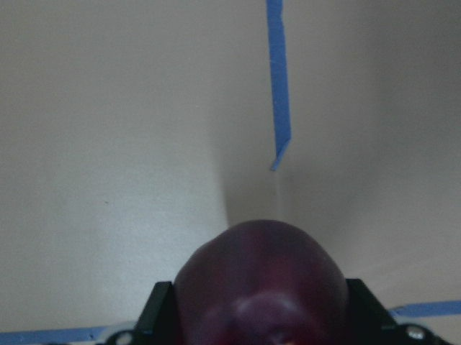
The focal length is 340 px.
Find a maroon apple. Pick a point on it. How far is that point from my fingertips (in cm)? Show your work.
Where the fingertips would meet: at (256, 292), depth: about 16.0 cm
Maroon apple: at (260, 285), depth: about 12.7 cm
Forward = object depth - fingertip depth = 12.7 - 16.0 = -3.3 cm
Right of the fingertips: about -0.1 cm
Down from the fingertips: about -1.5 cm
Straight-line distance = sqrt(forward^2 + right^2 + down^2) = sqrt((-3.3)^2 + (-0.1)^2 + (-1.5)^2) = 3.6 cm
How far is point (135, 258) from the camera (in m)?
0.215
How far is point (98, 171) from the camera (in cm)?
20.9
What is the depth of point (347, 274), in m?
0.211
